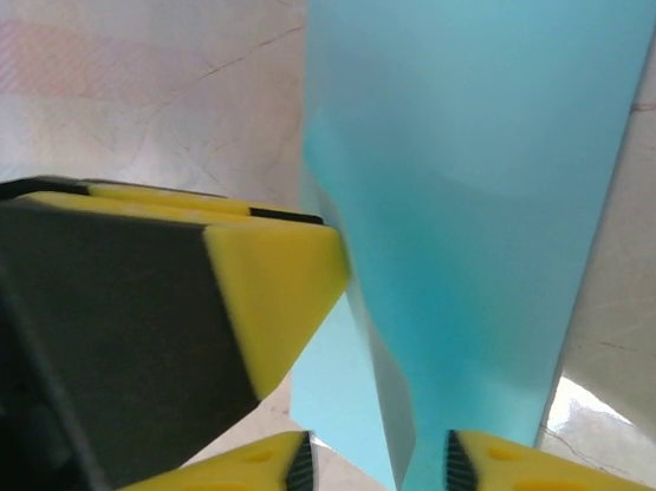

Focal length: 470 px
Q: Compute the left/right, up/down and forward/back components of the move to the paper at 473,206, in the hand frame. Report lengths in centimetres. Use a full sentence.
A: Measured from the fingertips in the gripper frame, the paper at 473,206 lies 2.3 cm to the right, 3.8 cm up and 4.4 cm forward.
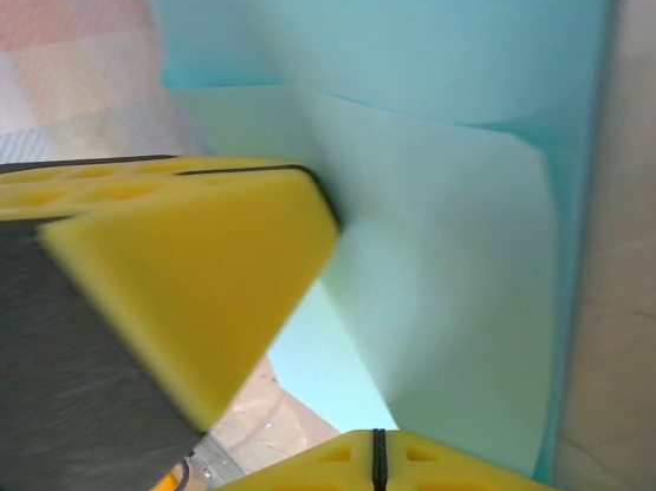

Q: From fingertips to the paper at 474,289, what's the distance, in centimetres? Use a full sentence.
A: The distance separating the paper at 474,289 from the fingertips is 4.3 cm.
